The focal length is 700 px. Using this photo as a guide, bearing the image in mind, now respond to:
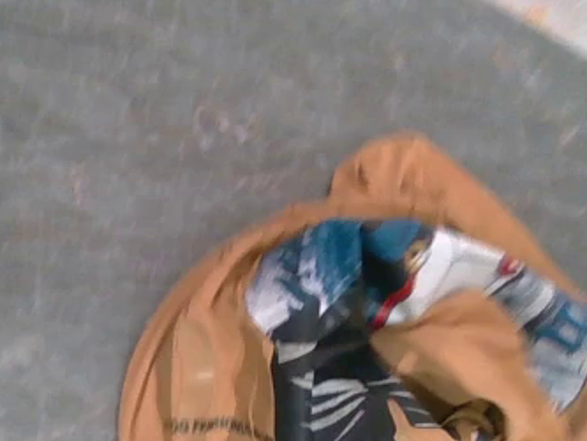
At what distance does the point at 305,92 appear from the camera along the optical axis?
1.546ft

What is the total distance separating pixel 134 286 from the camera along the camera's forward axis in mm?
375

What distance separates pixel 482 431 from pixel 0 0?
1.206ft

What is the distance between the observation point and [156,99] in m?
0.428

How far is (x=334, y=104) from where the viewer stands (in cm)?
47.5

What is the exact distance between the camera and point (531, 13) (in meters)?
0.577

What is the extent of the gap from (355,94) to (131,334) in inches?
8.98

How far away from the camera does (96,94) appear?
0.415 meters

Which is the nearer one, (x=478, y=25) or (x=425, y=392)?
(x=425, y=392)

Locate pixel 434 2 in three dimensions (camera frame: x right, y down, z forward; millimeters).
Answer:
(102, -159, 548)

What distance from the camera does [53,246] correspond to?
36.7 cm

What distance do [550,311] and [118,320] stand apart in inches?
9.63

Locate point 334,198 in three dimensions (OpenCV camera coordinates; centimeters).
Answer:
(2.4, -1.3, 44.1)

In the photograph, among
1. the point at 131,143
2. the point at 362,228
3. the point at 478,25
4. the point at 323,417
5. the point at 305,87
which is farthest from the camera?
the point at 478,25

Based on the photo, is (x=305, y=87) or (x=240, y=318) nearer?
(x=240, y=318)

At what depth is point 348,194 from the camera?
1.465ft

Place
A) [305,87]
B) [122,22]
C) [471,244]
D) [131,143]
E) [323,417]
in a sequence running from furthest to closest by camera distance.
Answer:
1. [305,87]
2. [122,22]
3. [131,143]
4. [471,244]
5. [323,417]

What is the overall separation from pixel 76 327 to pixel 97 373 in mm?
27

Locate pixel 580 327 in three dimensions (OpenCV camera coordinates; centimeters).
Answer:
(16.4, 6.3, 41.8)

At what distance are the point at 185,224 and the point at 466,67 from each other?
252mm

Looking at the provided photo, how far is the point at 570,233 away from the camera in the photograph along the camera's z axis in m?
0.503

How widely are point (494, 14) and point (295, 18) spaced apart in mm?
167

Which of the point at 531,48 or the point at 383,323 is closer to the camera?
the point at 383,323
